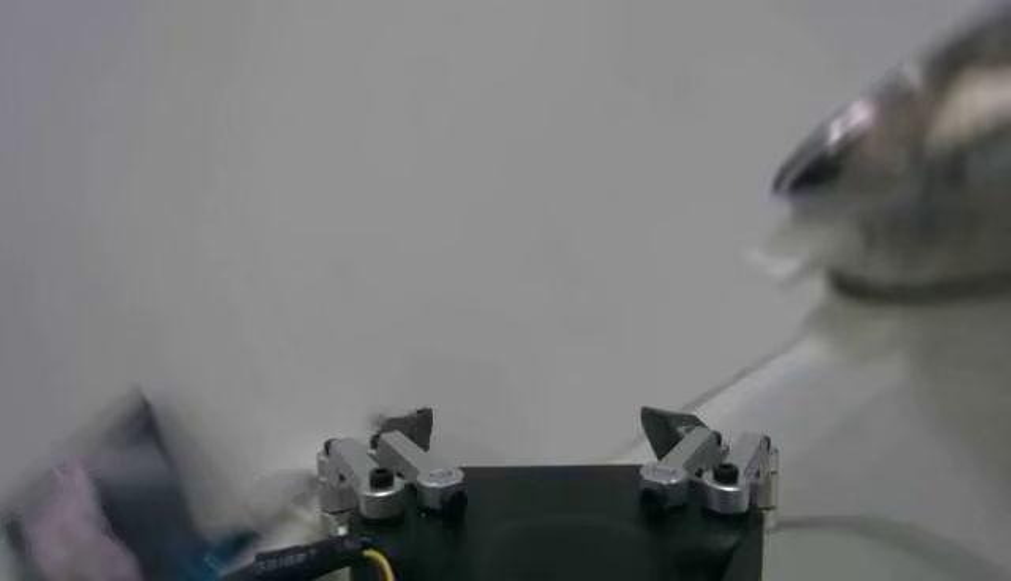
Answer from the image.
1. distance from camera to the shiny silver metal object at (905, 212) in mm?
237 mm.
